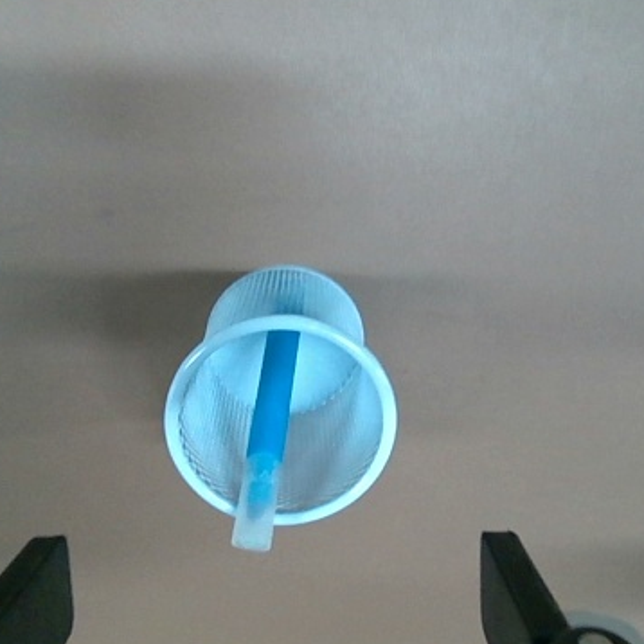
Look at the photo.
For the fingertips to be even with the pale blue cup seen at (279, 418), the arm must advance 126 millimetres.
